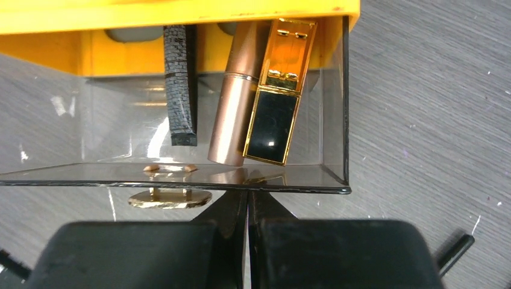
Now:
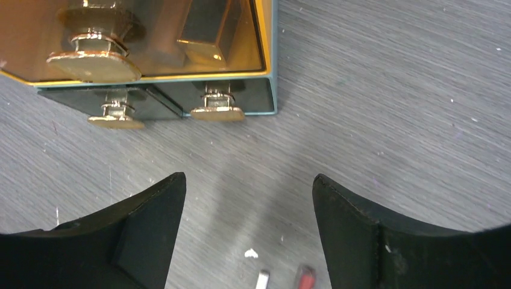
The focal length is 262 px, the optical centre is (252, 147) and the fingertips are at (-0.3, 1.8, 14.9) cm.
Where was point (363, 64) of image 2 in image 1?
[402, 33]
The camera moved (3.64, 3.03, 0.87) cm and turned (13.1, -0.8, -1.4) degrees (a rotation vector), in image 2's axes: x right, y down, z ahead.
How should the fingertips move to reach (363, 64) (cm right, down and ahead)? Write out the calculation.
In image 1: (402, 33)
Lens distortion: small
Without the rotation = (402, 33) rotated by (-13.1, 0.8, 1.4) degrees = (399, 102)
Shift in y = 102 - 64 = 38 px
Pixels from centre = 102 - 147 = -45 px
Depth = (focal length · move down - pixels from centre · move ahead) / shift = (262 · 3.03 - (-45) · 0.87) / 38 = (793.86 - (-39.15)) / 38 = 833.01 / 38 = 21.9 cm
Right of the camera ≈ 9.4 cm
Down from the camera ≈ -7.1 cm
From the fingertips = (right, down, depth) - fingertips = (9.4, -7.1, 21.9) - (-0.3, 1.8, 14.9) = (9.7, -8.9, 7.0) cm
Between the fingers? no
